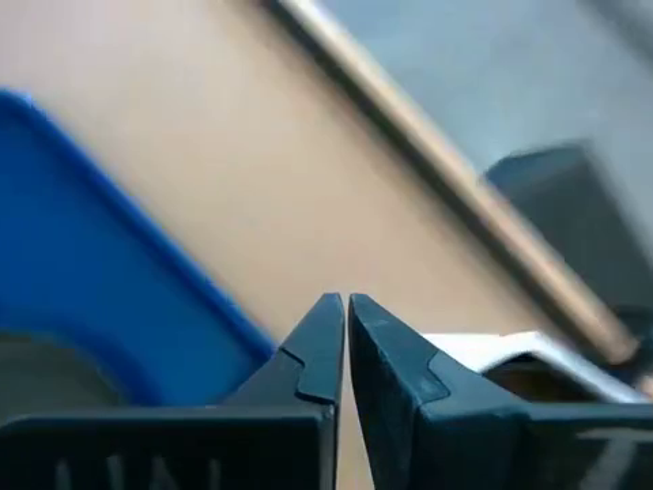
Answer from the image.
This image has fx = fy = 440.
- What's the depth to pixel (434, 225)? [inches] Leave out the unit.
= 15.6
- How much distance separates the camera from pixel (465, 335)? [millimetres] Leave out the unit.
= 389
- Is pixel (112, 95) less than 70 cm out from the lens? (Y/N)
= Y.
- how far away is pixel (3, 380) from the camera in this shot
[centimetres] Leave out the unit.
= 34.7
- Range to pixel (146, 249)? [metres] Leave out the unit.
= 0.373
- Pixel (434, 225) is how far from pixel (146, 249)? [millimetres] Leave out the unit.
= 252
